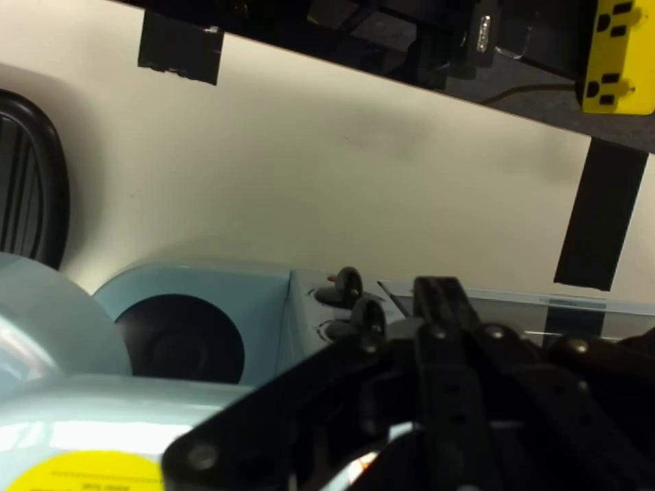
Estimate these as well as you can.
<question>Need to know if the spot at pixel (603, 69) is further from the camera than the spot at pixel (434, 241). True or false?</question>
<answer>false</answer>
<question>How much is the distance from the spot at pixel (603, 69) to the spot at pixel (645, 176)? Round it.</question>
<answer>Looks like 4 inches.</answer>
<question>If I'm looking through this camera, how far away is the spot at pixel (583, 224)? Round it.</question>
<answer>It's about 15 inches away.</answer>
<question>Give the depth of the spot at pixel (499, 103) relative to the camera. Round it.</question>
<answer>14 inches.</answer>
